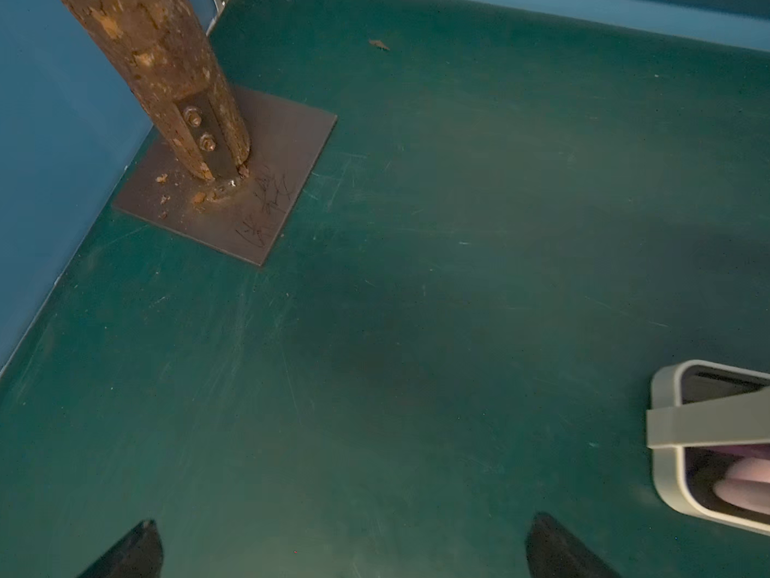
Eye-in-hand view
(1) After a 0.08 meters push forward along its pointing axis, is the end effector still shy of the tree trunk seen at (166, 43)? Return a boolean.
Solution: true
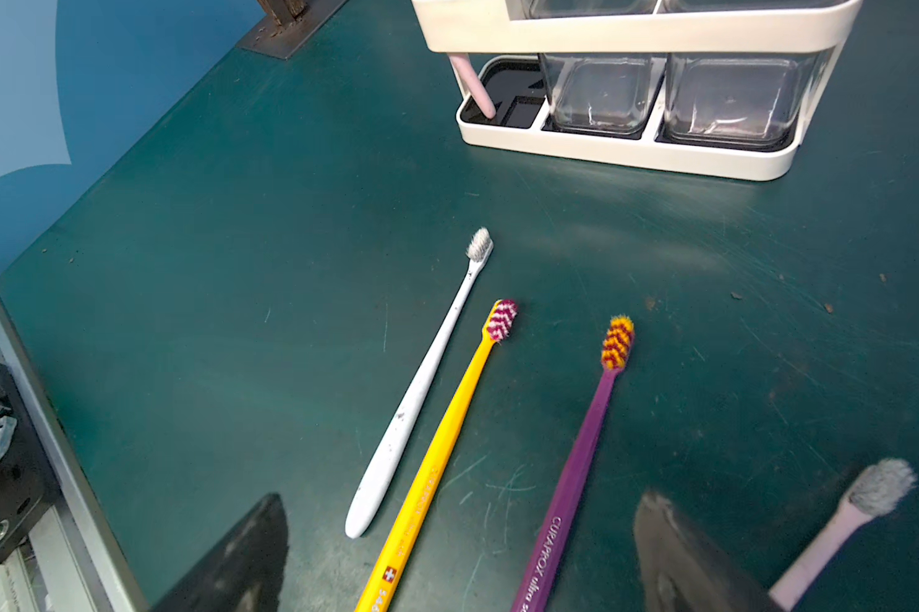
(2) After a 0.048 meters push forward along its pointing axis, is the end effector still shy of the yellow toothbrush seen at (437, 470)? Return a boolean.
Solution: true
